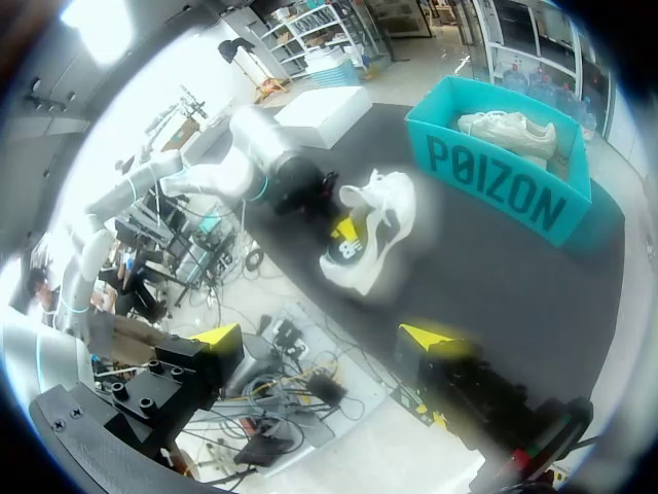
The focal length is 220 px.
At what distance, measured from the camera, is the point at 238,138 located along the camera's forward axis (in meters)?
0.396

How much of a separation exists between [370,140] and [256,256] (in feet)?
4.658

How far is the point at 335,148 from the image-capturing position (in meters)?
0.670

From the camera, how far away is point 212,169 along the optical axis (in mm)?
419

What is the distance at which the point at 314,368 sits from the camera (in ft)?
3.338

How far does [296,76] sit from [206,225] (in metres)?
4.197

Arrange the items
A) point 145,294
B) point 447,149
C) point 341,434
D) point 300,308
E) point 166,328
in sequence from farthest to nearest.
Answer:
point 166,328
point 145,294
point 300,308
point 341,434
point 447,149

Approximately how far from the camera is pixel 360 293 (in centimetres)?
42.6

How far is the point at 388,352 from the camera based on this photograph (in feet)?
1.151

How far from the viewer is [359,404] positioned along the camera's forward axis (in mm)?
853

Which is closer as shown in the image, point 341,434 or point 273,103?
point 341,434

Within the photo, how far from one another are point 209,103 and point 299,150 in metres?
4.609

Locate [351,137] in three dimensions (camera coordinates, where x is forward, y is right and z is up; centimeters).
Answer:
(66.3, 9.9, 38.1)

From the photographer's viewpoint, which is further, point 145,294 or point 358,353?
point 145,294

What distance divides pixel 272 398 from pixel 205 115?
2.097 meters

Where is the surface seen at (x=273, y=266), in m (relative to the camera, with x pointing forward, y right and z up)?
(1.638, -0.368, -0.124)

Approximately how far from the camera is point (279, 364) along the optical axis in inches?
43.44
